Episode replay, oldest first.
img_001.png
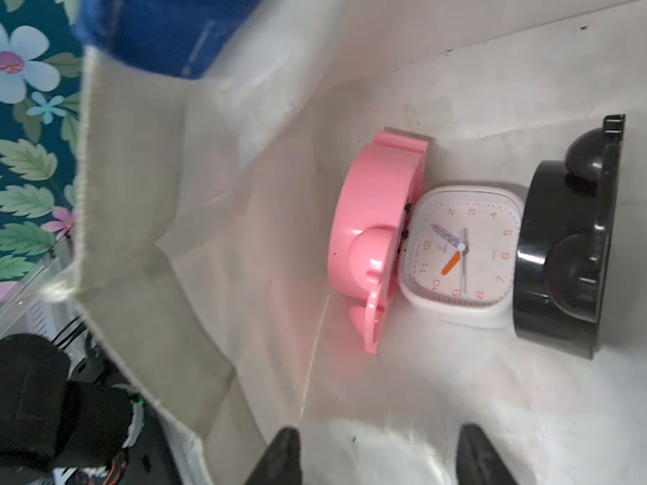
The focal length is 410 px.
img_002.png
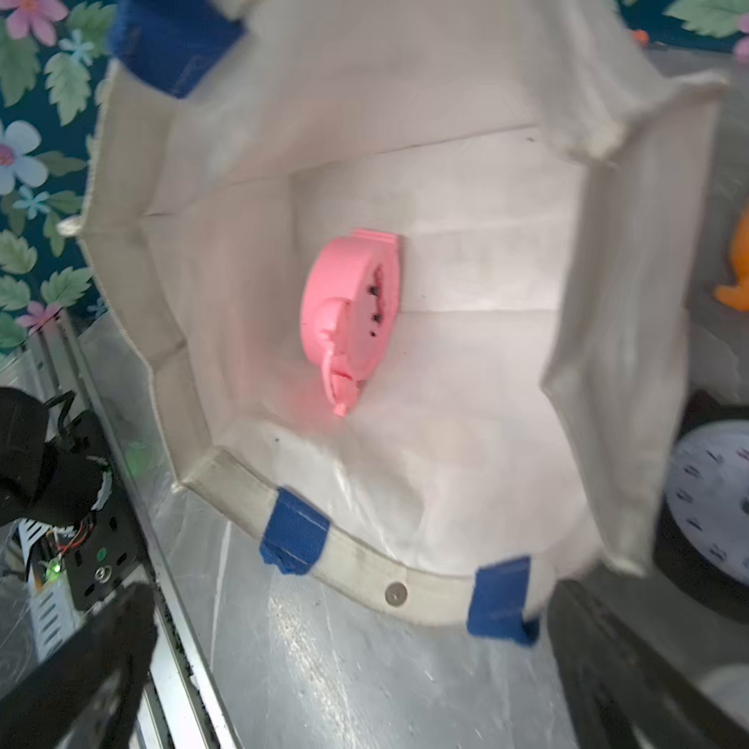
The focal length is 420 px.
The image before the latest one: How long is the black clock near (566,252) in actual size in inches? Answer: Roughly 4 in at its longest.
